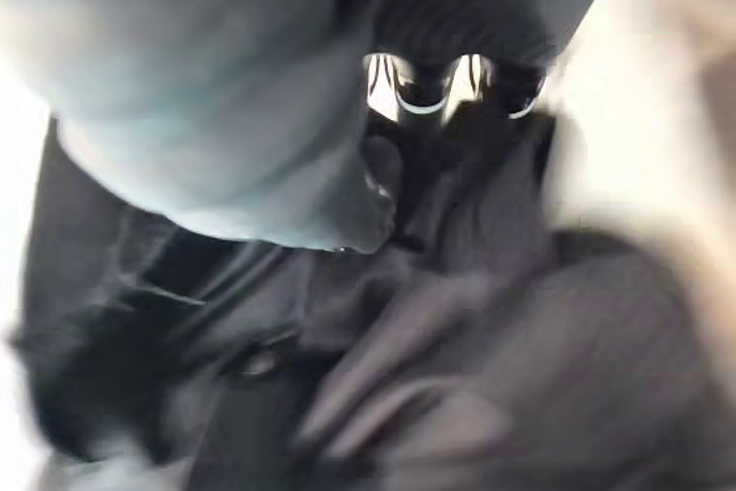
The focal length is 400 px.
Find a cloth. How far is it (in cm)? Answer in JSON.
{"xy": [484, 399], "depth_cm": 11.2}
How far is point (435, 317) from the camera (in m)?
0.114
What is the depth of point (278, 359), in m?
0.119
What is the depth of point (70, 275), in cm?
13.7
